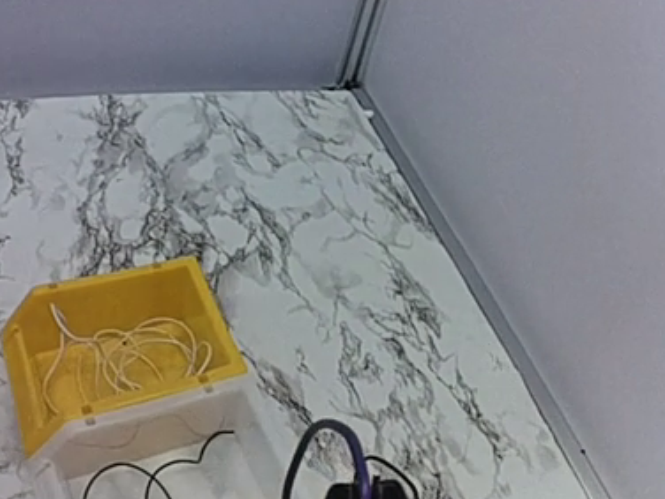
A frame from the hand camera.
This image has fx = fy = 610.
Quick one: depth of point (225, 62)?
86.7 cm.
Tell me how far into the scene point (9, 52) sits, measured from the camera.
72.7 cm.
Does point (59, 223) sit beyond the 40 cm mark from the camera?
Yes.
